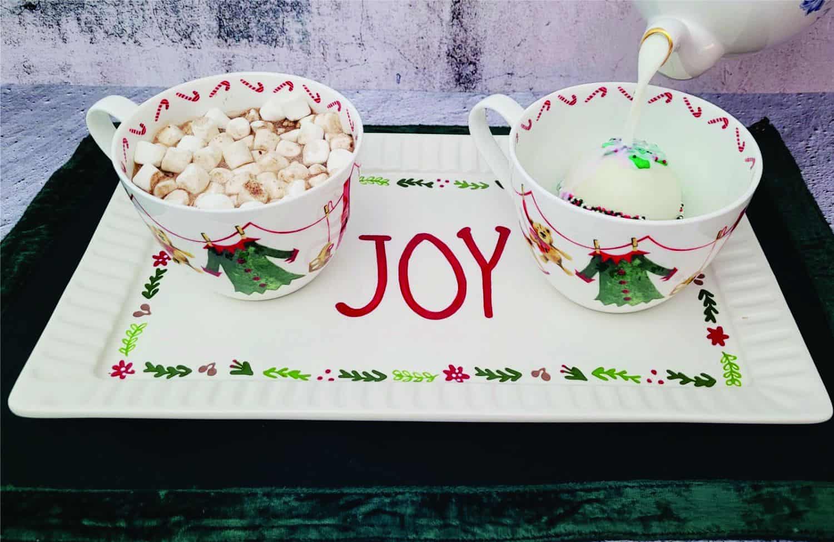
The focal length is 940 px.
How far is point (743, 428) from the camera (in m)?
0.423
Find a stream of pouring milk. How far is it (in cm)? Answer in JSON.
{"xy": [644, 76], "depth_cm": 45.5}
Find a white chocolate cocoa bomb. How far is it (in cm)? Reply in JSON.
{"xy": [625, 182], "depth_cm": 46.2}
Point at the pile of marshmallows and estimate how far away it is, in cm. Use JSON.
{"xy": [243, 157], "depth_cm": 45.7}
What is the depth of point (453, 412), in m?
0.414
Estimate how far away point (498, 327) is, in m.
0.458
